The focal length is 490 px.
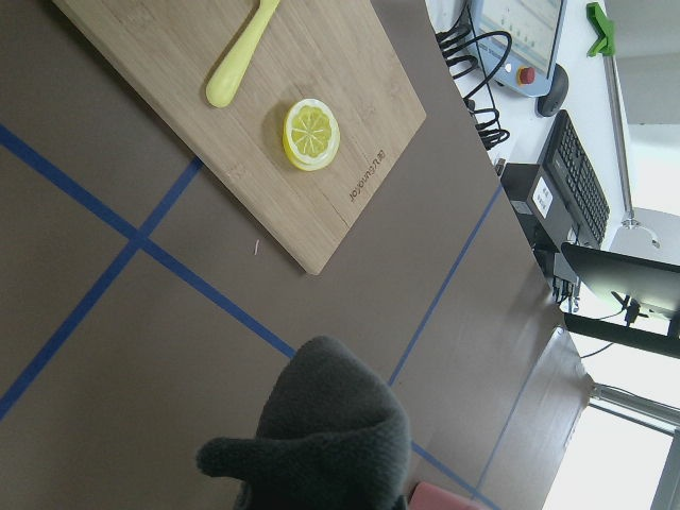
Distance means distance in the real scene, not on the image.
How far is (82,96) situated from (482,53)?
0.641 meters

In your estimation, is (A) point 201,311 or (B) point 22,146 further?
(A) point 201,311

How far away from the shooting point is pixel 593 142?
48.70 inches

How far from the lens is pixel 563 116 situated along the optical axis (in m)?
1.063

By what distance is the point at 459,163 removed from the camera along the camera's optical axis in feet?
2.204

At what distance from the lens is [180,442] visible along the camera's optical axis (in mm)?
445

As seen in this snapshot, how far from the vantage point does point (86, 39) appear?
0.338 meters

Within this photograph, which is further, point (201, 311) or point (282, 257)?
point (282, 257)

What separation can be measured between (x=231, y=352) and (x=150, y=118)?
219 millimetres

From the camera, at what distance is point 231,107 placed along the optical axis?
40.5 cm

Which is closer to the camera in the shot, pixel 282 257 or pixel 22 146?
pixel 22 146

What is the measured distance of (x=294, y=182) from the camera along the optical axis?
465 mm

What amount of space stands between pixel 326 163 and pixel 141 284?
19.7cm

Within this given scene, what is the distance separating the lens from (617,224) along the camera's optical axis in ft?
4.941

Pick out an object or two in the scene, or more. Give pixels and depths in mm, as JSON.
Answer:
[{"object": "rectangular bamboo cutting board", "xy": [367, 96], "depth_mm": 510}, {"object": "yellow plastic knife", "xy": [240, 60], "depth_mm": 395}, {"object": "round yellow lemon slice", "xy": [310, 134], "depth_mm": 444}]

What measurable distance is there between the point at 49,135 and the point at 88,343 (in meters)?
0.154

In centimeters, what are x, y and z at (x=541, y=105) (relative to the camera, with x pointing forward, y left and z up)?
(99.8, -40.6, 30.8)

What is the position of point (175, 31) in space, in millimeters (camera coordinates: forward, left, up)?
(363, 121, 167)
